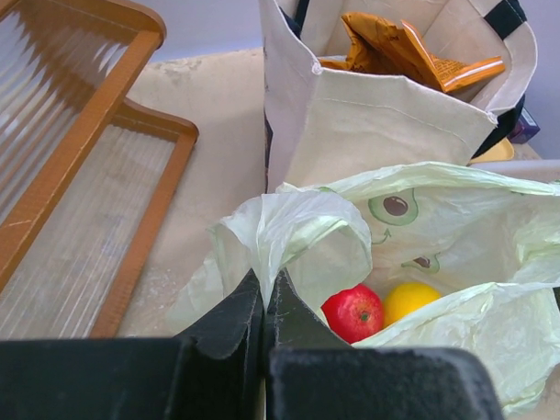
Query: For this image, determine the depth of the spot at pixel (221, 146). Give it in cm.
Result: Close to 50.4 centimeters.
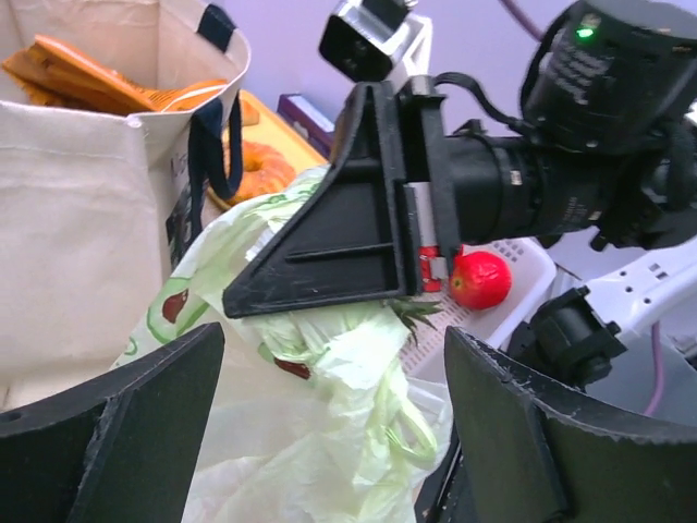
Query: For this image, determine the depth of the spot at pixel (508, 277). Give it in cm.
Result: Close to 56.0 centimeters.
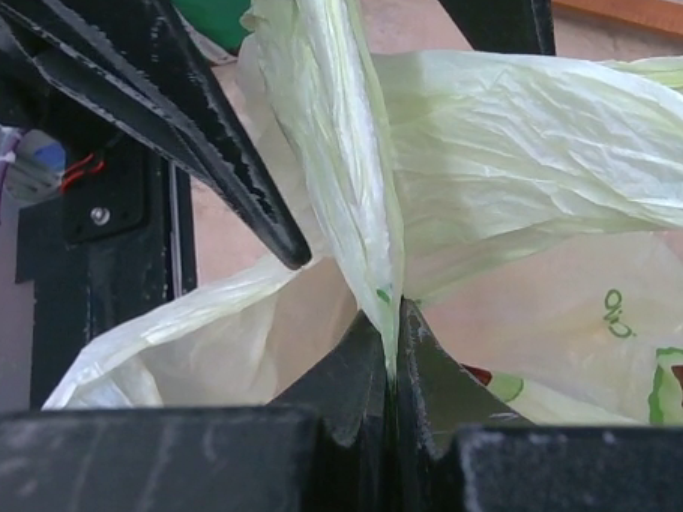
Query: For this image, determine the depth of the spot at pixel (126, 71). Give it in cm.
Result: Close to 10.2 centimeters.
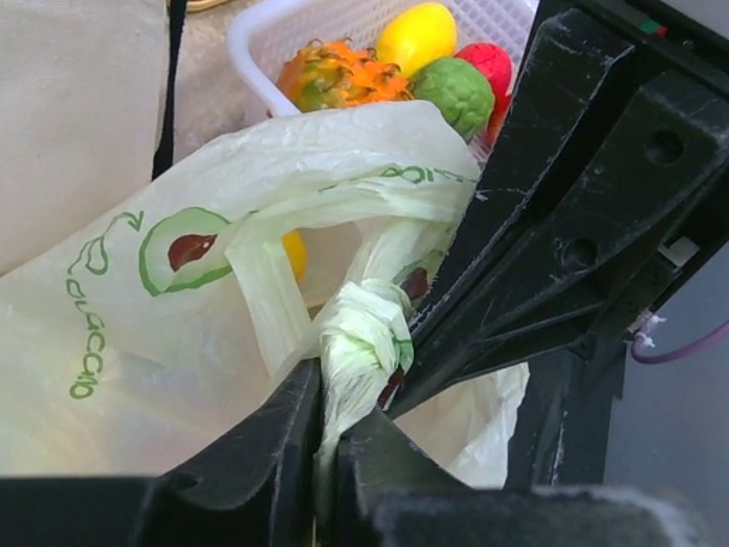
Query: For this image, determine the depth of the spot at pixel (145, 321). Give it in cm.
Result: Close to 22.2 centimeters.
